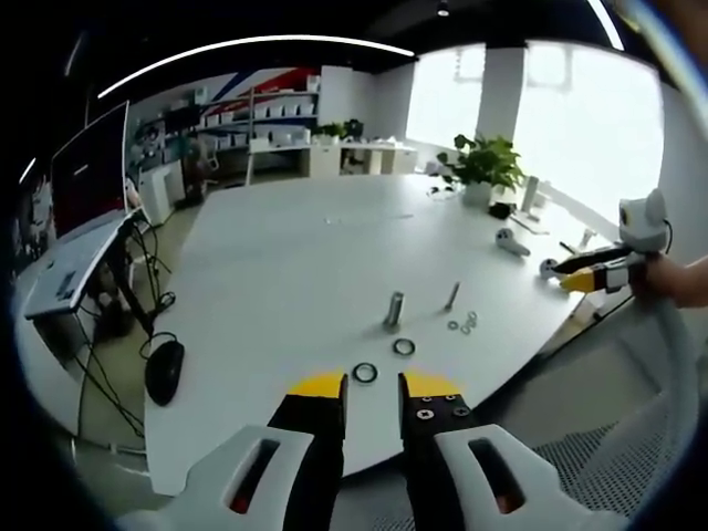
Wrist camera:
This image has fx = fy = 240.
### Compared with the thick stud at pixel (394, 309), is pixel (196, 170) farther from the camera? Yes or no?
yes

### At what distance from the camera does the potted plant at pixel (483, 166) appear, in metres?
0.857 m

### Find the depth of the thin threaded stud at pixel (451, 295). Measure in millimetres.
394 mm

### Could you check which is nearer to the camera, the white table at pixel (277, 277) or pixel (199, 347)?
pixel (199, 347)

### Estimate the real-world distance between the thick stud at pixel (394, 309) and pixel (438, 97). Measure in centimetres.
410.9 cm

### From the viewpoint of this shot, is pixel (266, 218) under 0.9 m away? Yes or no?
yes

